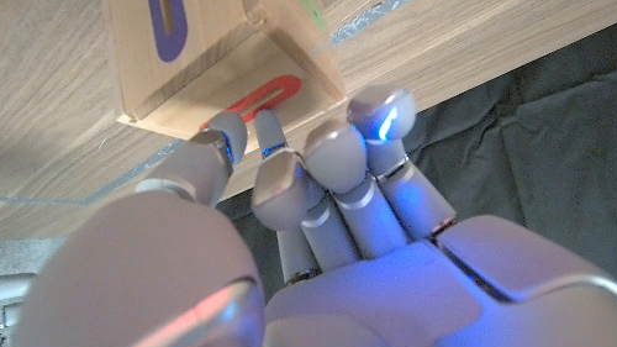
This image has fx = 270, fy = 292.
Question: delta depth point <260, 262> vs point <549, 116> (centimeters)? Roughly is fine. Answer in a sentence.
Answer: The depth gap between point <549, 116> and the farther point <260, 262> is 21 centimetres.

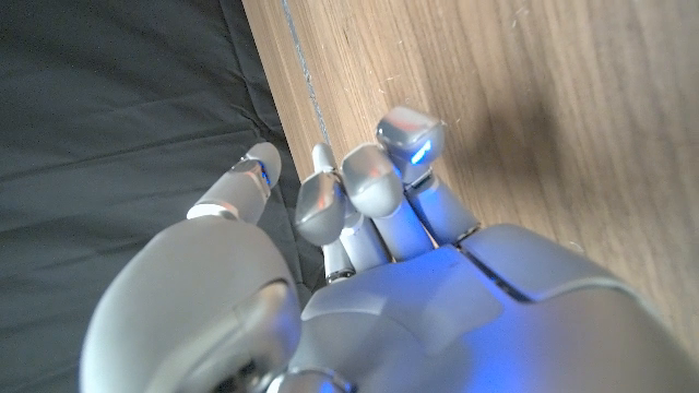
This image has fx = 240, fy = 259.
Question: delta depth point <483, 217> vs point <599, 34> (centimeters)? Roughly is fine. Answer in a sentence.
Answer: The depth gap between point <599, 34> and the farther point <483, 217> is 7 centimetres.

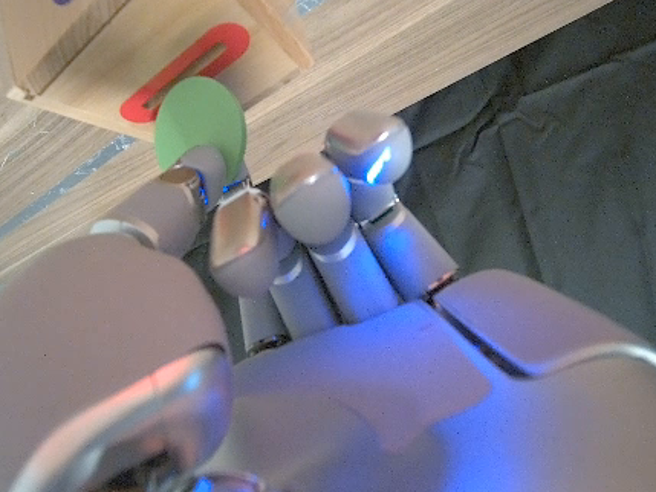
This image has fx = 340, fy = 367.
Question: delta depth point <104, 156> vs point <193, 40> (centimeters)? Roughly is fine. Answer in a sentence.
Answer: The depth gap between point <193, 40> and the farther point <104, 156> is 20 centimetres.

